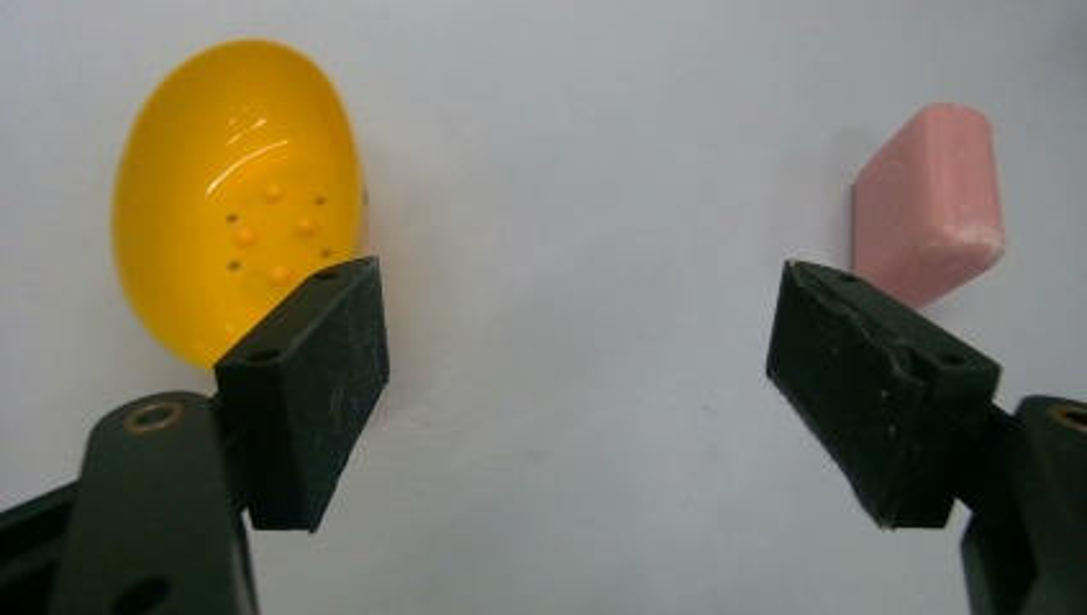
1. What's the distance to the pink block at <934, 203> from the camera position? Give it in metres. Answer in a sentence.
Measured from the camera, the pink block at <934, 203> is 0.205 m away.
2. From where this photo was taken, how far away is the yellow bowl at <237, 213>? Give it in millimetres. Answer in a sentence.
The yellow bowl at <237, 213> is at a depth of 203 mm.
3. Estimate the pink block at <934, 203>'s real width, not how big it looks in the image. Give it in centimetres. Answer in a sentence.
The real-world width of the pink block at <934, 203> is close to 6.1 cm.
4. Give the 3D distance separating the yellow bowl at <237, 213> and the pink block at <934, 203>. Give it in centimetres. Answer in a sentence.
A string stretched from the yellow bowl at <237, 213> to the pink block at <934, 203> would measure 25.8 cm.
